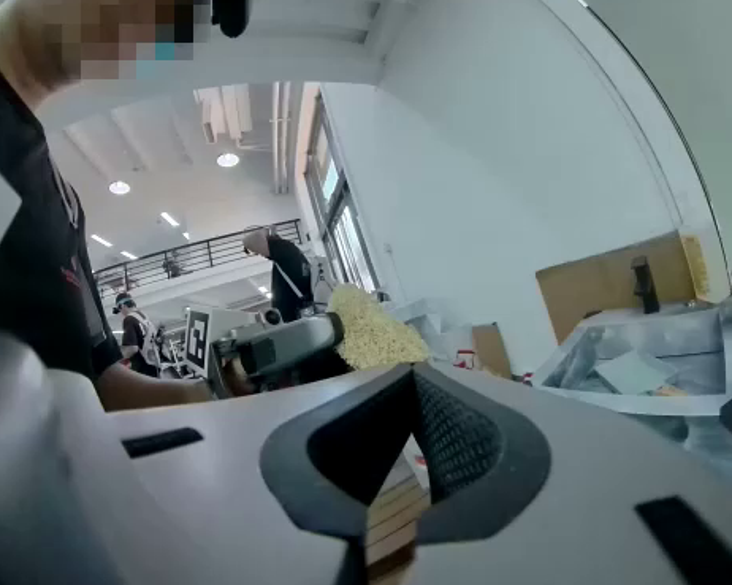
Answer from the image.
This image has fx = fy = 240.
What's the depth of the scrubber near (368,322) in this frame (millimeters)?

Around 169 millimeters.

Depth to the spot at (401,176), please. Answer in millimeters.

About 1602 millimeters from the camera.

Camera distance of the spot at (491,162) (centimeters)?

Somewhere near 88.0 centimeters.

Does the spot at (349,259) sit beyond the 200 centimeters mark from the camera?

Yes

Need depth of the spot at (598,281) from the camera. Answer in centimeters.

Close to 60.8 centimeters.

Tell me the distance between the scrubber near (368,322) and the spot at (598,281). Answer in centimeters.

I'd say 92.5 centimeters.

